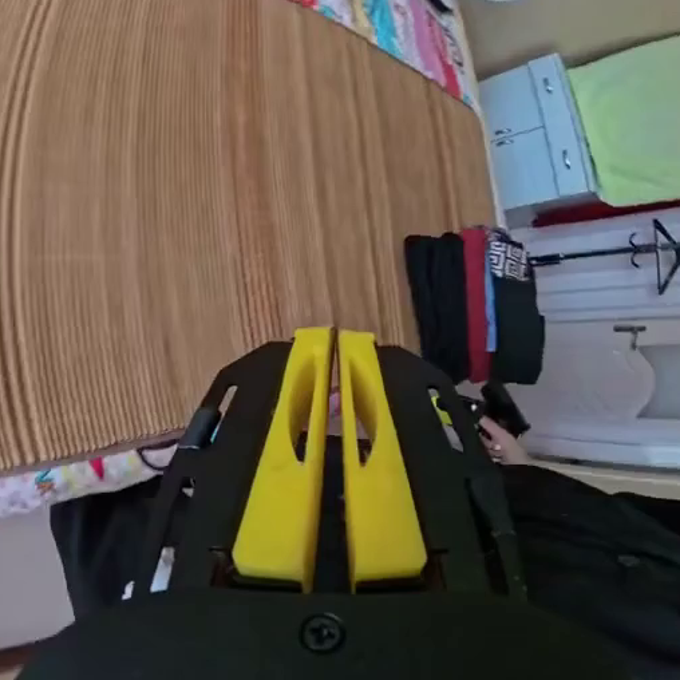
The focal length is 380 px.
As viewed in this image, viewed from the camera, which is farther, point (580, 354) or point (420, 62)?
point (580, 354)

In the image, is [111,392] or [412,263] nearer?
[111,392]

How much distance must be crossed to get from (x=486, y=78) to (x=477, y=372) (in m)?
2.202

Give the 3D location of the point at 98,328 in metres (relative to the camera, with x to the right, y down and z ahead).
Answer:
(-0.285, -0.013, 0.391)

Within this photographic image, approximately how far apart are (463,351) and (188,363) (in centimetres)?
59.1

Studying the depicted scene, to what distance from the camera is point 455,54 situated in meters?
1.138

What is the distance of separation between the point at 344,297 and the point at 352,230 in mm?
139

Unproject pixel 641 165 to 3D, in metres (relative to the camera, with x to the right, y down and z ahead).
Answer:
(1.719, -0.995, 1.591)

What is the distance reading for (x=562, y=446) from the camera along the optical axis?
2384 mm

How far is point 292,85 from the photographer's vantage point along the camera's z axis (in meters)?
0.623

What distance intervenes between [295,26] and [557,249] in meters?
2.181

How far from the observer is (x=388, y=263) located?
0.798 metres

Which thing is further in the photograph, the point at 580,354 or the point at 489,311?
the point at 580,354

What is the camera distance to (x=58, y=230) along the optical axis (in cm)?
35.5

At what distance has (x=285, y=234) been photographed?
23.74 inches

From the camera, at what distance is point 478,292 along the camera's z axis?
78.7 centimetres

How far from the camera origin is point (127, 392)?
0.413 meters

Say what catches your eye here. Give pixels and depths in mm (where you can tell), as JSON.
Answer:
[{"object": "white cabinet", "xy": [536, 133], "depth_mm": 1831}, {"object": "green cloth", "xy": [657, 118]}, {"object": "bed", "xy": [95, 126], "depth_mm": 378}]
